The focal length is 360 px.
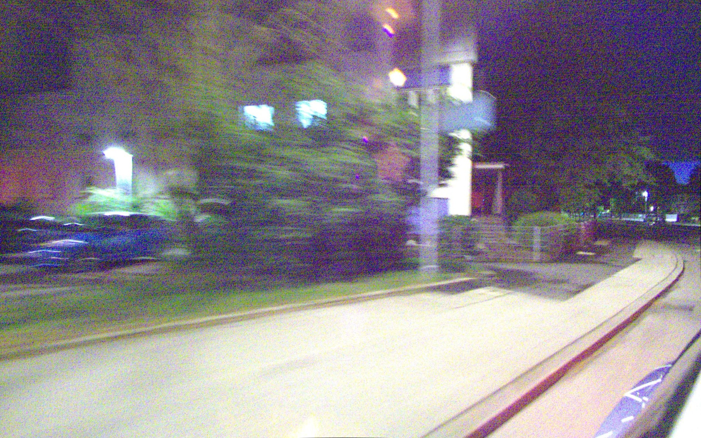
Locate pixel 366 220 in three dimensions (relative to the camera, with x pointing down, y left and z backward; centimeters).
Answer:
(12, -48, -851)

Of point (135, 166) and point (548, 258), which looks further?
point (135, 166)

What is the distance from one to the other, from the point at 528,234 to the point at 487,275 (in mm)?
6648

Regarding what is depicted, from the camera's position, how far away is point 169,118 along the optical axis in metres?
6.71

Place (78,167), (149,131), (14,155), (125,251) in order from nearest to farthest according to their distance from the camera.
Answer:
(149,131) < (125,251) < (78,167) < (14,155)

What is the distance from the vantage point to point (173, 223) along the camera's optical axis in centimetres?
754

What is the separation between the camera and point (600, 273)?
866 cm

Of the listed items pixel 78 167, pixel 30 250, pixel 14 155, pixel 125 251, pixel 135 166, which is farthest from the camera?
pixel 14 155

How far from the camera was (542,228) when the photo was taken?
1330 cm

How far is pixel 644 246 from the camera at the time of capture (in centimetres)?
1641

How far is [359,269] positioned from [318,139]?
2933 millimetres

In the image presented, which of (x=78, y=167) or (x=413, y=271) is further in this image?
(x=78, y=167)

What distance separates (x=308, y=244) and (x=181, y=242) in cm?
255

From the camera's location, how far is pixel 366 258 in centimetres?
771

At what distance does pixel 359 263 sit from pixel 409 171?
2261mm

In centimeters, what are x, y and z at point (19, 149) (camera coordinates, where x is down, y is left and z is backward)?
(-392, 2044, -2267)

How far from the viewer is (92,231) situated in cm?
950

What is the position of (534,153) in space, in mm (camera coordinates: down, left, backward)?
(-3371, -10814, -20807)

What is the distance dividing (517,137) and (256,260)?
21437 millimetres

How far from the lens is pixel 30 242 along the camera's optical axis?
895 centimetres

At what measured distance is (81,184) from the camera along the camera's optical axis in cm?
2150

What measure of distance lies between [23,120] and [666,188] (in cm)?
8903

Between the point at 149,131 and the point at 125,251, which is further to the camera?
the point at 125,251
